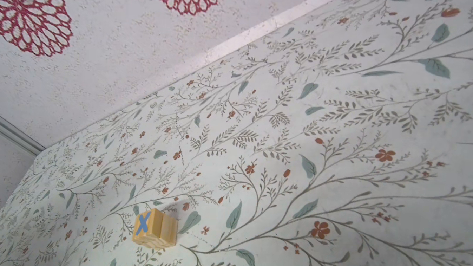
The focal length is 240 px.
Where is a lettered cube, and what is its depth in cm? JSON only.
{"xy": [153, 229], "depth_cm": 25.7}
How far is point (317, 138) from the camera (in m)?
0.27
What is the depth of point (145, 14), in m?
0.50
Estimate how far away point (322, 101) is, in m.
0.30
